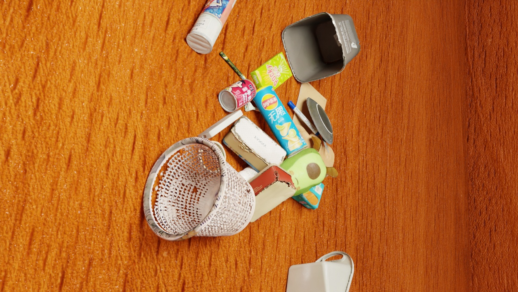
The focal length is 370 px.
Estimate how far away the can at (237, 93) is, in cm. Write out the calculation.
Opposite edges: (220, 105), (255, 86)
Actual span across the line of sight ~ 10.9 cm
Apparent span = sqrt((255 - 220)**2 + (105 - 86)**2) = 40 px
Depth = focal length * actual span / apparent span = 370 * 10.9 / 40 = 100.8 cm
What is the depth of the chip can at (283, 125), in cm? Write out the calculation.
Opposite edges: (259, 88), (297, 151)
Actual span across the line of sight ~ 21.2 cm
Apparent span = sqrt((297 - 259)**2 + (151 - 88)**2) = 74 px
Depth = focal length * actual span / apparent span = 370 * 21.2 / 74 = 106.0 cm
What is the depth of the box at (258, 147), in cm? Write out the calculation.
Opposite edges: (233, 124), (280, 164)
Actual span across the line of sight ~ 16.9 cm
Apparent span = sqrt((280 - 233)**2 + (164 - 124)**2) = 62 px
Depth = focal length * actual span / apparent span = 370 * 16.9 / 62 = 100.9 cm
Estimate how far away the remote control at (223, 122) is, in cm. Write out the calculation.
Opposite edges: (202, 137), (241, 110)
Actual span across the line of sight ~ 12.4 cm
Apparent span = sqrt((241 - 202)**2 + (137 - 110)**2) = 47 px
Depth = focal length * actual span / apparent span = 370 * 12.4 / 47 = 97.6 cm
